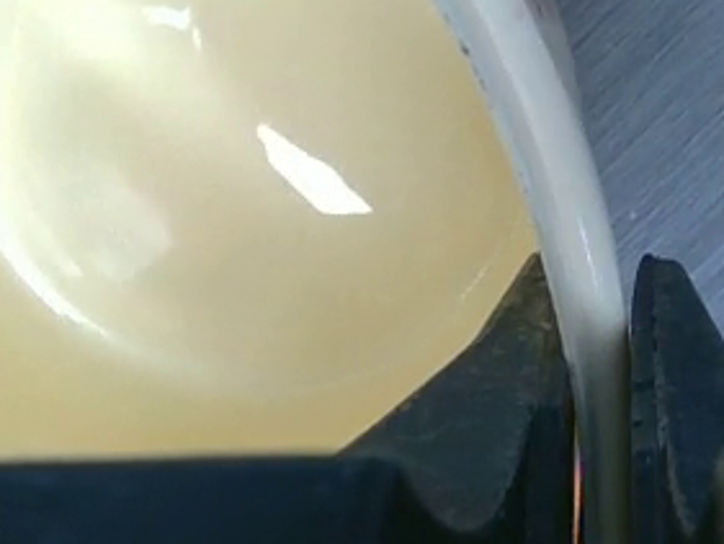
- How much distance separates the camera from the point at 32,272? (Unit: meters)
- approximately 0.224 meters
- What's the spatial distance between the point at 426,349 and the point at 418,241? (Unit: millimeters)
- approximately 20 millimeters
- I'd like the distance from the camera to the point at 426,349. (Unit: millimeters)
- approximately 206 millimeters
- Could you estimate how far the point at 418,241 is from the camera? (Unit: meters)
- approximately 0.204 meters
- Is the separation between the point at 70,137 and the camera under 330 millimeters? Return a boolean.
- true
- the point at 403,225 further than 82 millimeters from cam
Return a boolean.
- true
